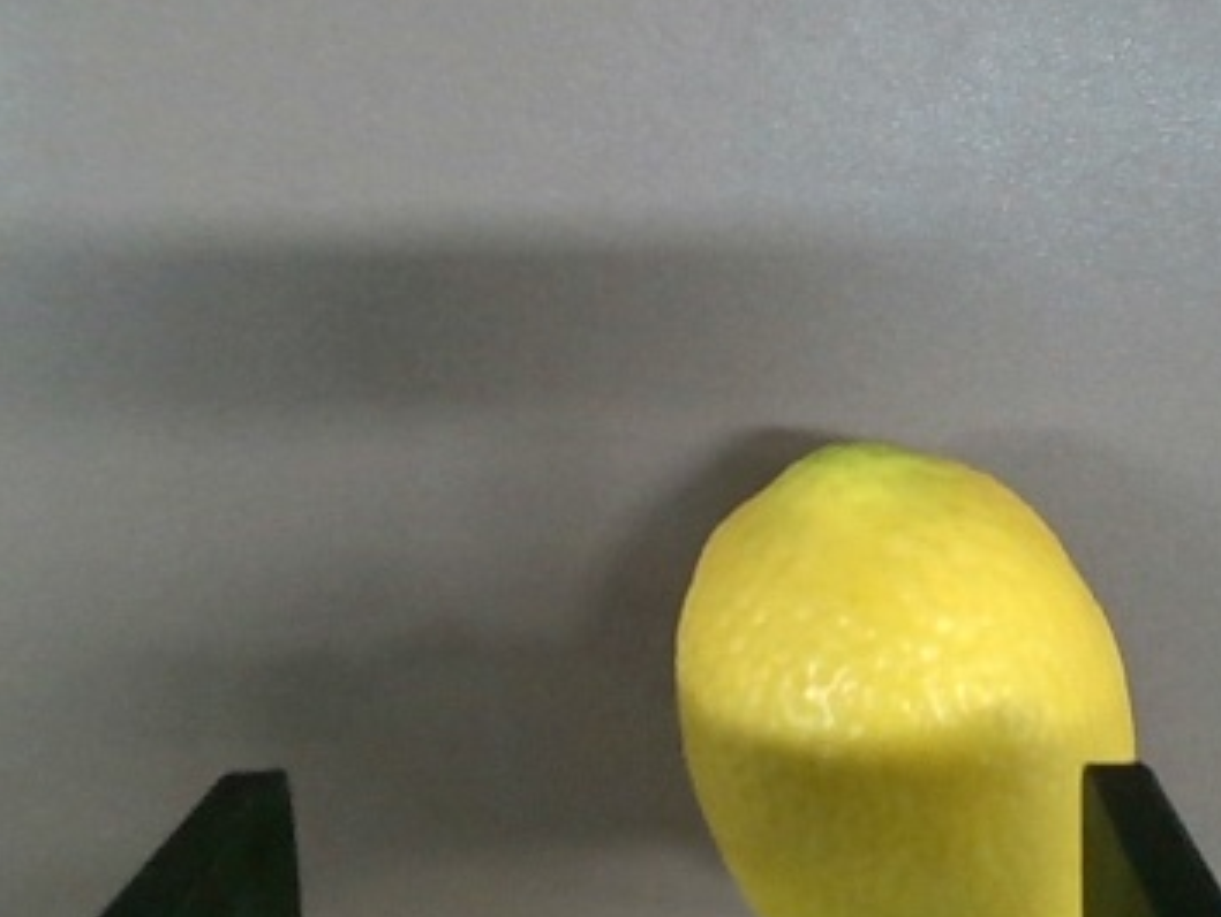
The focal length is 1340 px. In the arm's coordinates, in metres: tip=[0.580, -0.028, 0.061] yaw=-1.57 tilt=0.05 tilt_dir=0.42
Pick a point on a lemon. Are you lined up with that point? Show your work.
Lemon: pixel (904, 766)
Spot straight below the gripper: (702, 724)
Error right in the image ≈ 0.027 m
Error up in the image ≈ 0.000 m
Image right, in the arm's axes = (cos(yaw), sin(yaw)) = (cos(-1.57), sin(-1.57)) = (0.001, -1.000)
Image up, in the arm's axes = (-sin(yaw), cos(yaw)) = (1.000, 0.001)
Move = error right · image right + error up · image up = 0.027 · (0.001, -1.000) + 0.000 · (1.000, 0.001) = (0.000, -0.027) m
New position = tip + move = (0.580, -0.028) + (0.000, -0.027) = (0.580, -0.055) m
Length of the move = √(0.000² + (-0.027)²) = 0.027 m
Lined up (within 0.02 m)? 0.027 ≥ 0.02, so no
